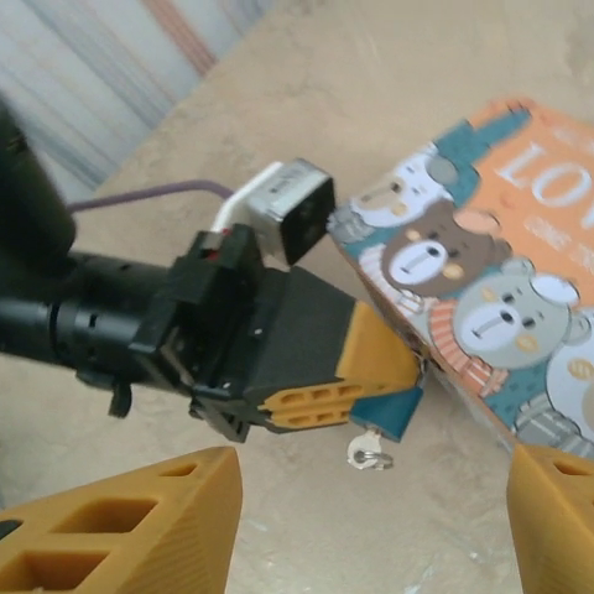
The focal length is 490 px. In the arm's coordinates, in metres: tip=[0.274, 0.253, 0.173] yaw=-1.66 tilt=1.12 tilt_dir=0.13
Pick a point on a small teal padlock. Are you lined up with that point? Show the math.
Small teal padlock: pixel (394, 406)
Spot straight below the gripper: (522, 560)
Gap right in the image ≈ -0.033 m
Gap up in the image ≈ 0.052 m
Image right, in the arm's axes = (cos(yaw), sin(yaw)) = (cos(-1.66), sin(-1.66)) = (-0.089, -0.996)
Image up, in the arm's axes = (-sin(yaw), cos(yaw)) = (0.996, -0.089)
Move = gap right · image right + gap up · image up = -0.033 · (-0.089, -0.996) + 0.052 · (0.996, -0.089) = (0.055, 0.028) m
Goal = tip + move = (0.274, 0.253) + (0.055, 0.028) = (0.329, 0.281) m
Distance to move = √(0.055² + 0.028²) = 0.062 m
Lined up (within 0.02 m)? 0.062 ≥ 0.02, so no
